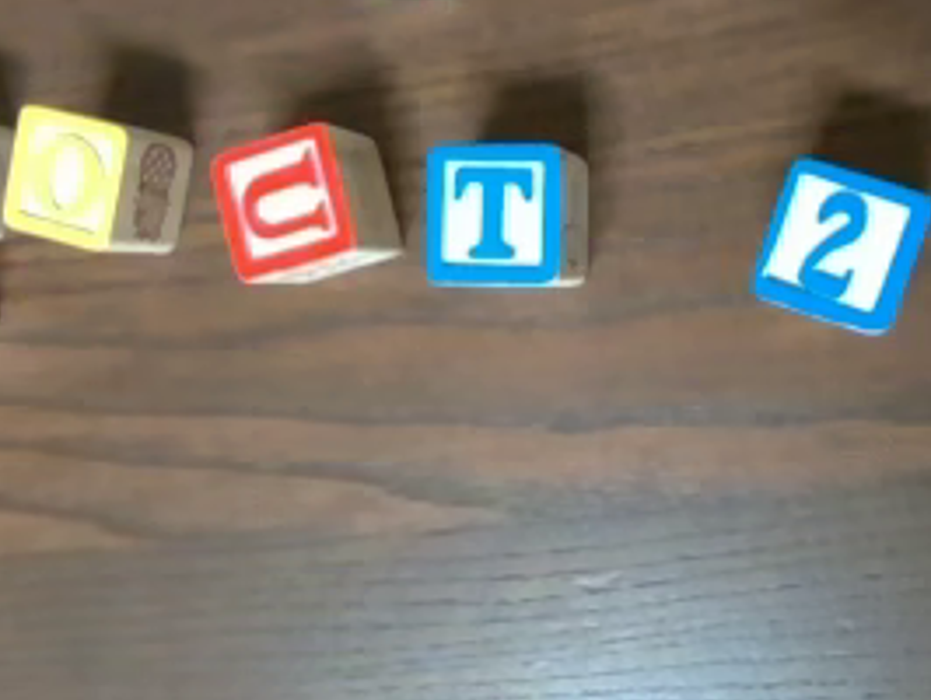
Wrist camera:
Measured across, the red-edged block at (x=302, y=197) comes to 3.8 centimetres.
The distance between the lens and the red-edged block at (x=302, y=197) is 25.6 centimetres.
